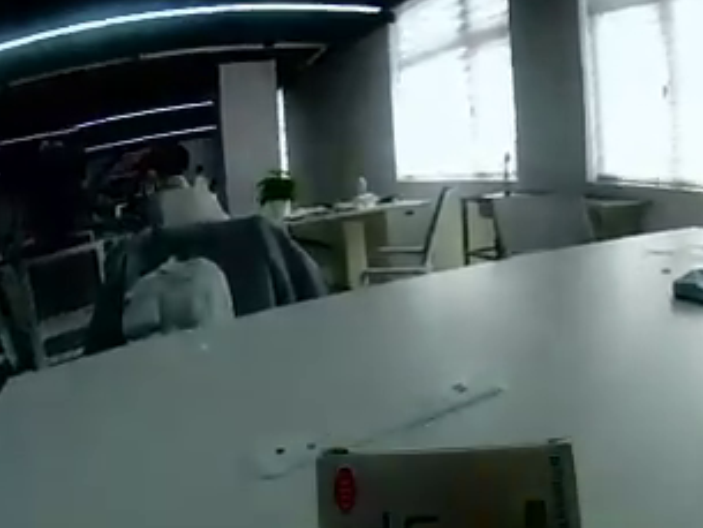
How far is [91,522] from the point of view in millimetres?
383

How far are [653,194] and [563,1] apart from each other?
1371 millimetres

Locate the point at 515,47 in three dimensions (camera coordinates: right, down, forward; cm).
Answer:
(103.1, -151.5, 296.9)

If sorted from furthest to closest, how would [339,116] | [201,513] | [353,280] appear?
[339,116] → [353,280] → [201,513]

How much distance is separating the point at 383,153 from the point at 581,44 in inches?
96.94

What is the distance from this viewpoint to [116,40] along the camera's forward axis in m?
4.257

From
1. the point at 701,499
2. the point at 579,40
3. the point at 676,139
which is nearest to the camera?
the point at 701,499

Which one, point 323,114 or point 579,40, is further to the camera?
point 323,114

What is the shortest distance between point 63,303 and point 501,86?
3.023 metres

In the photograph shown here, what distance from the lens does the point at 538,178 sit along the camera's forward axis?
2945 millimetres

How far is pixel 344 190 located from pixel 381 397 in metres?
5.006

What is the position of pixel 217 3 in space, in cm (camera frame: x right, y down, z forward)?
(-127.3, -224.2, 370.4)

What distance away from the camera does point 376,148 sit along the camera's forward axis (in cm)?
480.0

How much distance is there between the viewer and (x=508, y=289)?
38.95 inches

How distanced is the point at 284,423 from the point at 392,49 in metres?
4.473

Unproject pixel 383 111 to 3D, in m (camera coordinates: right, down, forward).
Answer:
(0.264, -1.484, 4.604)

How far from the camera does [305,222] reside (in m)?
3.341

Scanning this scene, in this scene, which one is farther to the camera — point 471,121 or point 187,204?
point 471,121

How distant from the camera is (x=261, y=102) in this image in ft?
17.997

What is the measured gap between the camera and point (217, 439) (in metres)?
0.528

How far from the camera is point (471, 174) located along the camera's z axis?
11.904ft

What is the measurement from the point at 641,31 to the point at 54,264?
319.1 centimetres

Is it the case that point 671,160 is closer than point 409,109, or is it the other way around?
point 671,160
